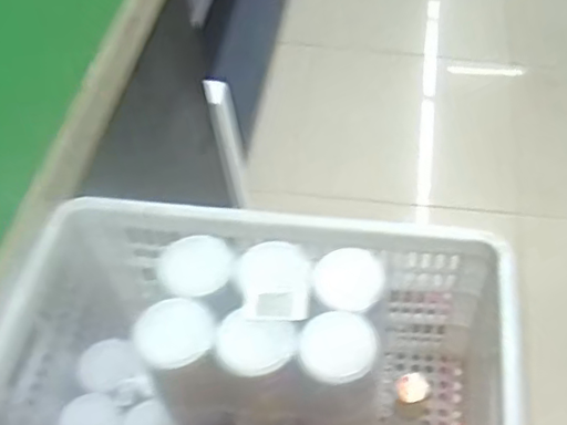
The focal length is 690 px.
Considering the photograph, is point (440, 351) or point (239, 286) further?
point (440, 351)

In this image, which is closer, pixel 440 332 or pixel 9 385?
pixel 9 385

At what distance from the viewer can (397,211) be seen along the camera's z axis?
167.8 centimetres

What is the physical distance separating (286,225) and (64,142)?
252mm

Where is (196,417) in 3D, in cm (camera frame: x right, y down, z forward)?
(-7.9, 19.1, 64.8)

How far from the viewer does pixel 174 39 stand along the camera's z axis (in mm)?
1147

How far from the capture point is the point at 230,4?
1999 millimetres

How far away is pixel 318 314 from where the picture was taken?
0.564 metres

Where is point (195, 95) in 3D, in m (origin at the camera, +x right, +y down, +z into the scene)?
(-0.149, -0.204, 1.285)

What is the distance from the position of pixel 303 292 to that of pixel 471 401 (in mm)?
390

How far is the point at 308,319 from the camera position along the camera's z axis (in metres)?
0.561

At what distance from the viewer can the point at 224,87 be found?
56.93 inches

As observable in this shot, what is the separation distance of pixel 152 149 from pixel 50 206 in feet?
1.148

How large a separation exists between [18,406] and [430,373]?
0.478 m

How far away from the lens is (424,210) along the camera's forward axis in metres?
1.742

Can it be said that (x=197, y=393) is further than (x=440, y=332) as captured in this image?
No

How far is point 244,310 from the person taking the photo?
1.880 ft

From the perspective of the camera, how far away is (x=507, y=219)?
68.62 inches

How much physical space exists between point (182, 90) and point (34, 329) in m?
0.568

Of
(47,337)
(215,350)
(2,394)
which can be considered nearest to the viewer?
(215,350)

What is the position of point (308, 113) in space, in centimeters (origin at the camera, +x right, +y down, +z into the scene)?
(7.0, -25.1, 180.0)

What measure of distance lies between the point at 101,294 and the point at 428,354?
414 millimetres

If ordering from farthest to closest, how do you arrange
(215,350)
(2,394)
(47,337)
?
(47,337), (2,394), (215,350)
